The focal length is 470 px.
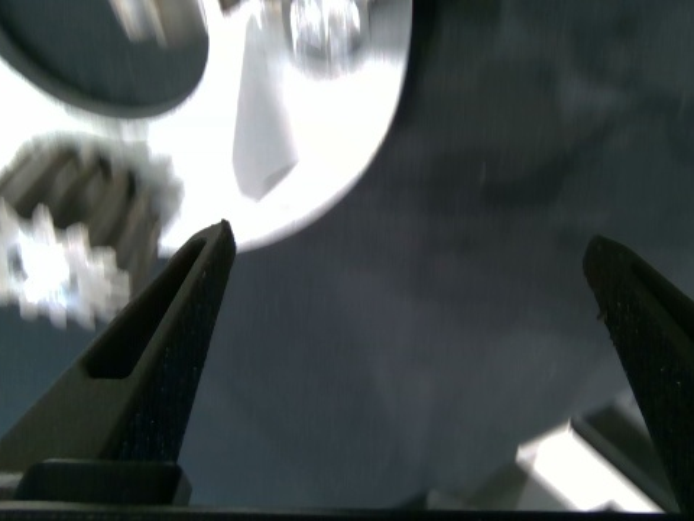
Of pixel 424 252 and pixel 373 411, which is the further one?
pixel 373 411

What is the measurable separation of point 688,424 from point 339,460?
0.23m

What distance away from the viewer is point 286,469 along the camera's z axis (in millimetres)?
293

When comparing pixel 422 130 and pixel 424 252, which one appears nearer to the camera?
pixel 422 130

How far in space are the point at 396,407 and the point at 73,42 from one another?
19.3cm

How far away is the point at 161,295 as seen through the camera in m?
0.10

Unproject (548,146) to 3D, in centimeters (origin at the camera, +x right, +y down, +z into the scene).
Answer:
(5.5, -3.1, 12.5)

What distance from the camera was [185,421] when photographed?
95 millimetres

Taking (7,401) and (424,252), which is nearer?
(424,252)

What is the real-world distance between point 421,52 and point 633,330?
7.9 centimetres

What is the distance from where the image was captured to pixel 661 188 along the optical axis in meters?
0.13

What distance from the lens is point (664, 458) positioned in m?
0.09

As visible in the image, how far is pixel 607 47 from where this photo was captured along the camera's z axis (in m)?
0.11

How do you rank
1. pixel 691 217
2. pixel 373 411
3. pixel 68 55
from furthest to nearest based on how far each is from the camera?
pixel 373 411
pixel 691 217
pixel 68 55

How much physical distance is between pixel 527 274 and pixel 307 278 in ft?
0.25

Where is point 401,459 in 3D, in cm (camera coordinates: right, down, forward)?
(3.2, 11.7, 27.5)

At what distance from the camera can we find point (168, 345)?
0.09 meters

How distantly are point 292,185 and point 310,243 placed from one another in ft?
0.10

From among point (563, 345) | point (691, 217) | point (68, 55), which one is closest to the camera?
point (68, 55)

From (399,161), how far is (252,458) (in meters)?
0.22

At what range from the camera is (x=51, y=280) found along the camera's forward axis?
119 mm

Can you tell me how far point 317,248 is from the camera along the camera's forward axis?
0.516 feet

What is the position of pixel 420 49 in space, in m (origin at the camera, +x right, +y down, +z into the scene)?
(0.017, -0.050, 0.109)
